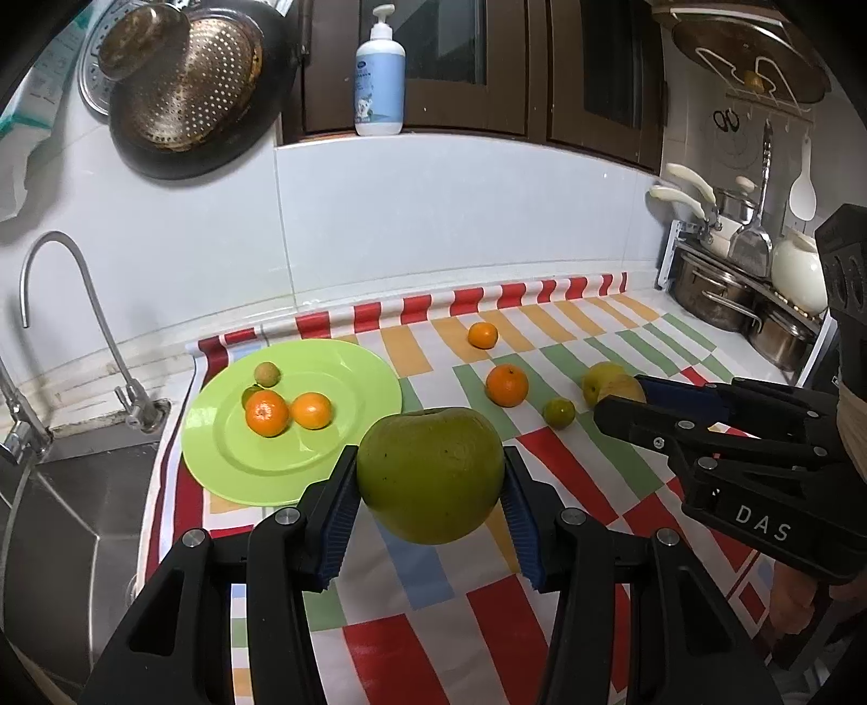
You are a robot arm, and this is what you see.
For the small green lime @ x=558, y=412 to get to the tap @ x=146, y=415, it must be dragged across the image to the left.
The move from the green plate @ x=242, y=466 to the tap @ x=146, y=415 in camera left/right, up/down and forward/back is 7.1 in to the left, 1.1 in up and 1.8 in forward.
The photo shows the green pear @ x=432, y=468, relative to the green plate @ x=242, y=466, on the right.
